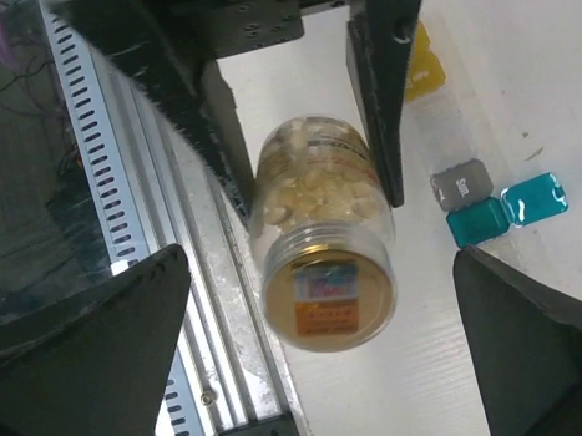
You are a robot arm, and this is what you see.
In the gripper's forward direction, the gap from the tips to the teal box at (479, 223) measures twelve centimetres.
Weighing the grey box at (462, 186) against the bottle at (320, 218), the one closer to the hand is the bottle.
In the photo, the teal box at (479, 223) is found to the right of the gripper.
